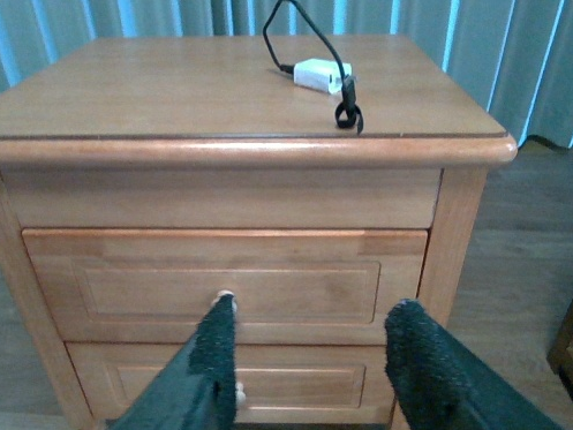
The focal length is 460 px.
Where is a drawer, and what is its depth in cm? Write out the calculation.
Position in the image: (308, 287)
Endpoints: (40, 286), (416, 287)
Span in pixels = √((416 − 40)² + (287 − 286)²) = 376 px
True span ≈ 36.7 cm
Depth = focal length × true span ÷ span in pixels = 460 × 36.7 ÷ 376 = 44.9 cm
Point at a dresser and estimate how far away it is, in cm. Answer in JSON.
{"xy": [155, 175], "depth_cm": 38.4}
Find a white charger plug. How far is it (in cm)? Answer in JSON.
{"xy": [316, 74], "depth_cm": 45.1}
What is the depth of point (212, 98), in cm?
44.2
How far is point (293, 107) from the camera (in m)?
0.415
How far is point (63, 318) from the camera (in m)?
0.478
